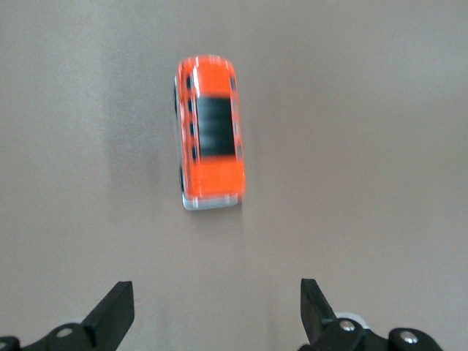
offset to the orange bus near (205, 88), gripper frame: left by 1 centimeter; up by 13 centimeters; forward by 7 centimeters
